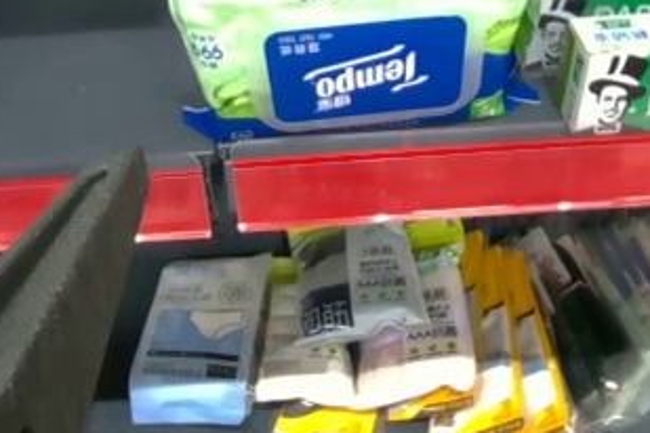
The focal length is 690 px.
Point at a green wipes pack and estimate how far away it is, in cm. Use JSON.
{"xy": [352, 24], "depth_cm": 32.6}
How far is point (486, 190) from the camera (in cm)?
39.5
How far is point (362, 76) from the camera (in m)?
0.351
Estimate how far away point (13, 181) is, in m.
0.370
